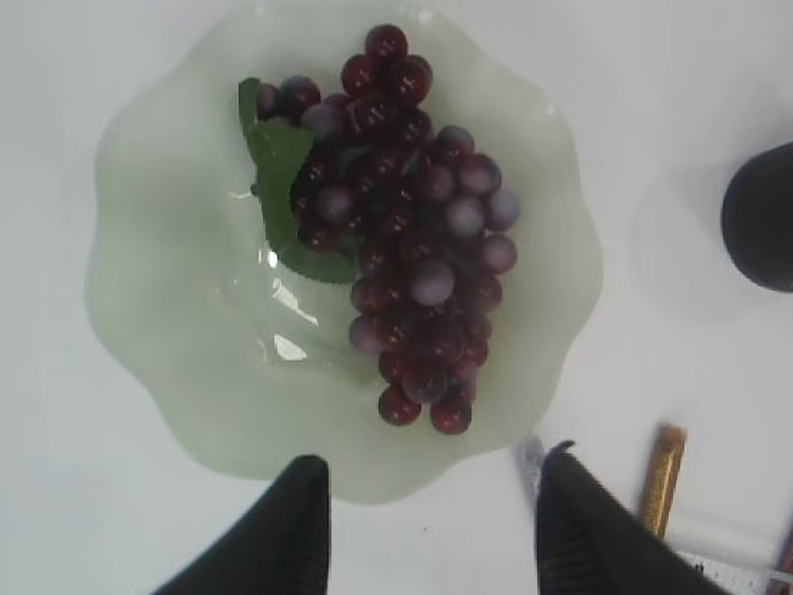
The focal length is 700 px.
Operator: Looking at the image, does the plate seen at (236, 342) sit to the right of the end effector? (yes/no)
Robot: no
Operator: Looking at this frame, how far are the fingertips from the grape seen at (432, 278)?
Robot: roughly 159 mm
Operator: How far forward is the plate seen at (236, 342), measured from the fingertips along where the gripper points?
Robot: roughly 207 mm
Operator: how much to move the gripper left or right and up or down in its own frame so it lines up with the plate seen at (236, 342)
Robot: left: 92 mm; down: 57 mm
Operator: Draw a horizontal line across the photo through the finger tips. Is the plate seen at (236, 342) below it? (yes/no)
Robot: no
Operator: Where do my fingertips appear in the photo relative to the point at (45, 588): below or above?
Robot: above
